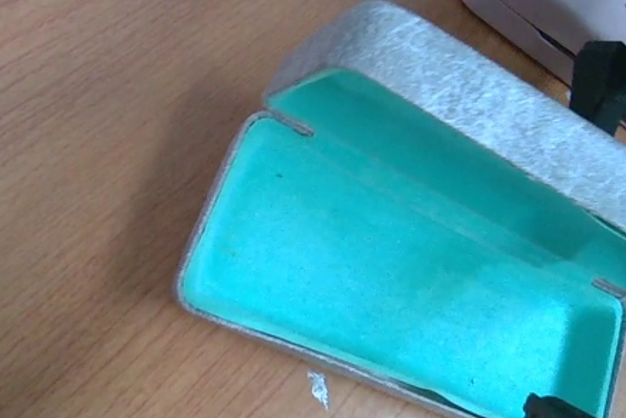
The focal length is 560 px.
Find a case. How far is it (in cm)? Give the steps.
Location: (415, 224)
Endpoints: (237, 135), (625, 298)
Size in pixels = √((625 − 237)² + (298 − 135)²) = 421 px
Real size ≈ 16.4 cm
Distance from the camera = focal length × real size / size in pixels = 560 × 16.4 / 421 = 21.8 cm
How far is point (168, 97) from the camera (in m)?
0.199
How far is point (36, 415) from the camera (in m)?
0.158
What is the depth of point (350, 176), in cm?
20.7
